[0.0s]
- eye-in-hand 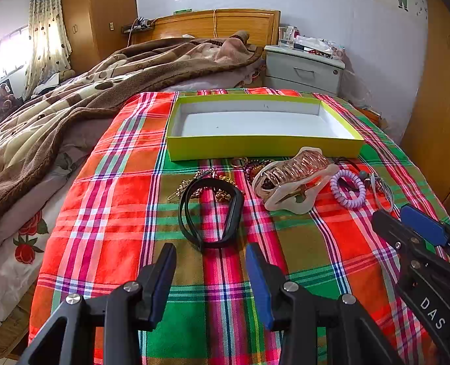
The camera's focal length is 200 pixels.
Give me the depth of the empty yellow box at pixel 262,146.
Approximately 0.238 m

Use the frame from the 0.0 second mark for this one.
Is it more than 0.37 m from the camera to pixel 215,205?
No

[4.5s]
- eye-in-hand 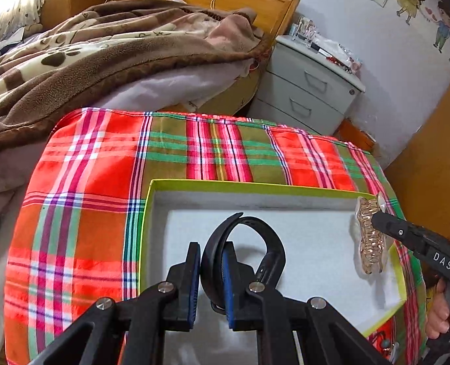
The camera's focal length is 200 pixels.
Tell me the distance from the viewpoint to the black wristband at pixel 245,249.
Approximately 0.161 m

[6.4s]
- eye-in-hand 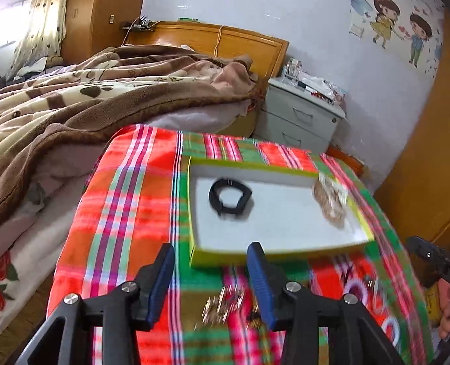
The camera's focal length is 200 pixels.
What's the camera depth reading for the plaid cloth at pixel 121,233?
Approximately 0.192 m

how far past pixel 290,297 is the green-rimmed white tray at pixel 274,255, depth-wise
Approximately 0.123 m

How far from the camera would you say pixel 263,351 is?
Approximately 0.134 m

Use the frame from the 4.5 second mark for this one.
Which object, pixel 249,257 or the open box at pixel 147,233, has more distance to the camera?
Pixel 249,257

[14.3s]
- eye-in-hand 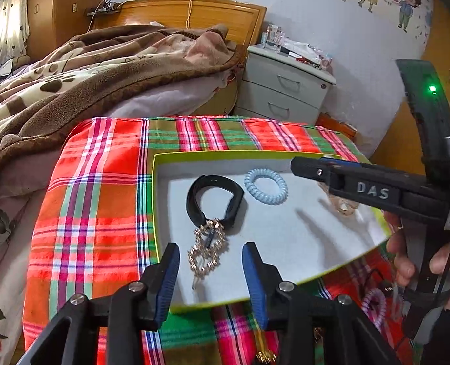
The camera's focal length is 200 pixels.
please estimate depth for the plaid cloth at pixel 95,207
Approximately 0.170 m

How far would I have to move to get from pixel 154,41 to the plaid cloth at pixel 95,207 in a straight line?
Approximately 0.972 m

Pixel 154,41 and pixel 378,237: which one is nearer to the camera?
Pixel 378,237

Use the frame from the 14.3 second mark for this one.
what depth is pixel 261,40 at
Approximately 0.964 m

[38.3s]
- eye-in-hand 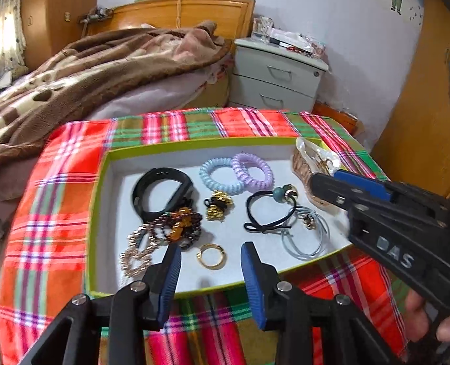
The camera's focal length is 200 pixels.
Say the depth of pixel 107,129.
Approximately 0.257 m

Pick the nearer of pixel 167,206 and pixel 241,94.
Pixel 167,206

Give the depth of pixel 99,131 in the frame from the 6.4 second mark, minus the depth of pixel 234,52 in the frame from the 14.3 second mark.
-0.373 m

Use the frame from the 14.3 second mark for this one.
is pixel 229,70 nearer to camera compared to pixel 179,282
No

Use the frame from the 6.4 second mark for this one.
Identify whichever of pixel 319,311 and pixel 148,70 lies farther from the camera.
Pixel 148,70

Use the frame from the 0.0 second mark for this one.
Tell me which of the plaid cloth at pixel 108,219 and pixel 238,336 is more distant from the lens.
The plaid cloth at pixel 108,219

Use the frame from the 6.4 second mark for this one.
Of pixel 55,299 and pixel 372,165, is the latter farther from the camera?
Yes

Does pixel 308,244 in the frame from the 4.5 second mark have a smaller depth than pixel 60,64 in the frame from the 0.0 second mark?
Yes

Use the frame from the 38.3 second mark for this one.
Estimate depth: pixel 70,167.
Approximately 0.192 m

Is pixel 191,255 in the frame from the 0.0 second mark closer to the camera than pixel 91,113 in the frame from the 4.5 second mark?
Yes

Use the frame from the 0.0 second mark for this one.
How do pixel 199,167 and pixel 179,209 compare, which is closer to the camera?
Pixel 179,209

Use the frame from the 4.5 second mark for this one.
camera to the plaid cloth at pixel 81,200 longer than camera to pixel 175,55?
No

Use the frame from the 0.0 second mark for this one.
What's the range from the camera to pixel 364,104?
Approximately 0.975 m

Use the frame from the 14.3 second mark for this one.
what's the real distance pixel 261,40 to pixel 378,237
Approximately 1.180 m

